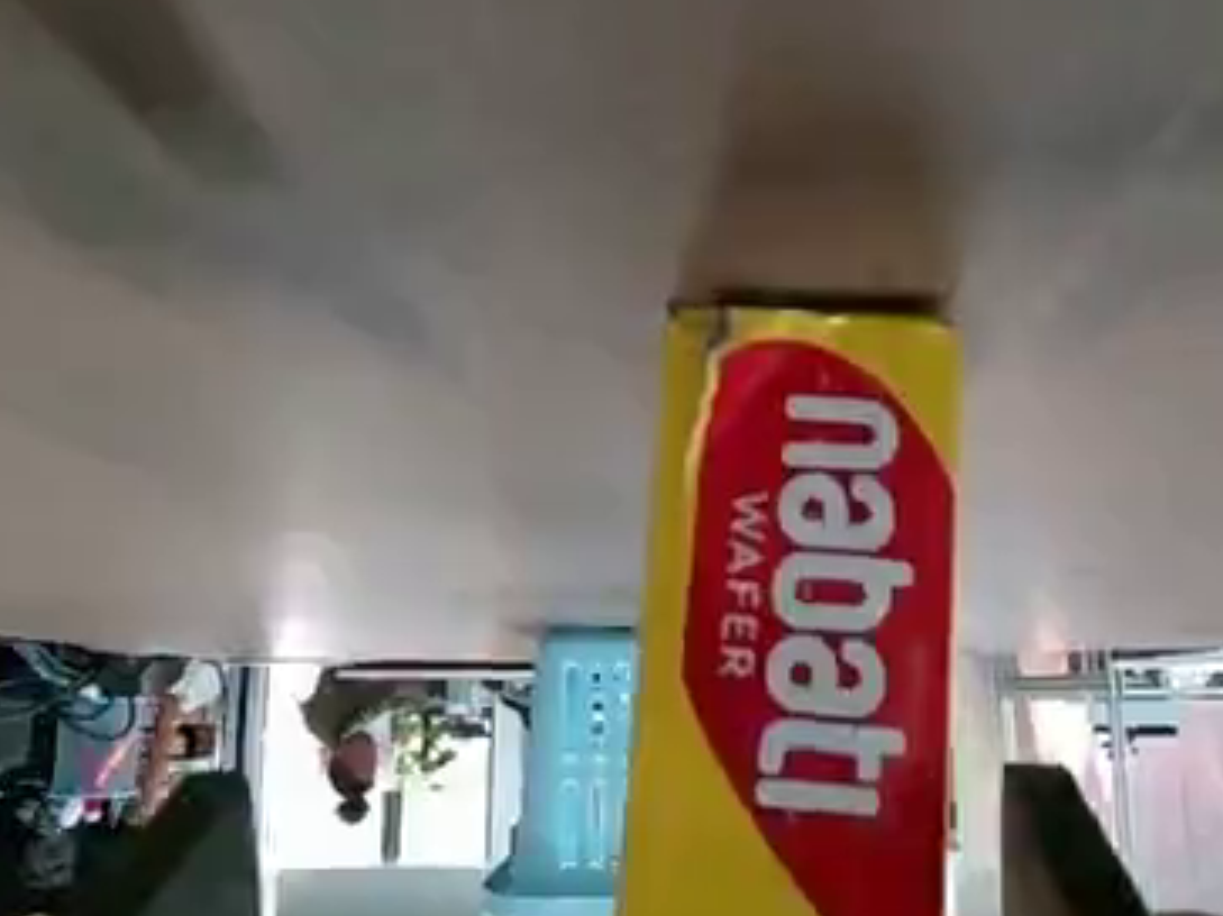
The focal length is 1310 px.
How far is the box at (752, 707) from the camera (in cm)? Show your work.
True span ≈ 3.6 cm
Endpoints: (639, 702), (949, 718)
Span in pixels = √((949 - 639)² + (718 - 702)²) = 310 px
Depth = focal length · true span / span in pixels = 1310 · 3.6 / 310 = 15.2 cm
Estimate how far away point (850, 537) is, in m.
0.154
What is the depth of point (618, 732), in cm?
84.0
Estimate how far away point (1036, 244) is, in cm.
14.4
